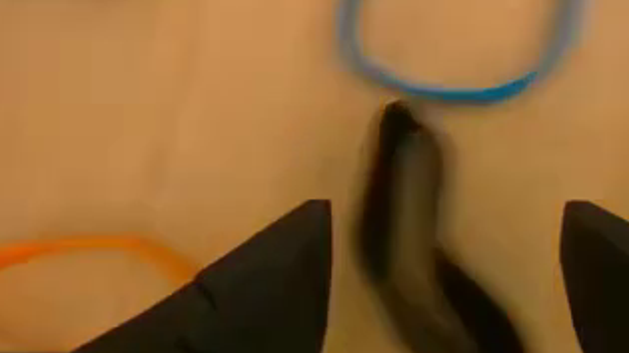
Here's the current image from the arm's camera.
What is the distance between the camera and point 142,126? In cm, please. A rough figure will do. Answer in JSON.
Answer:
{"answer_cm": 15}
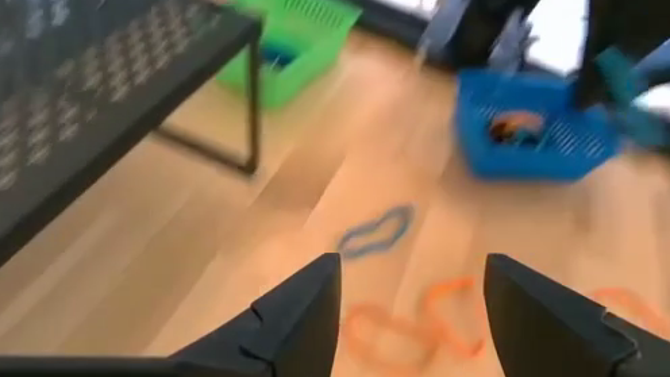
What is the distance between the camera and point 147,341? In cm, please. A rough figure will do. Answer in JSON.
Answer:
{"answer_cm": 30}
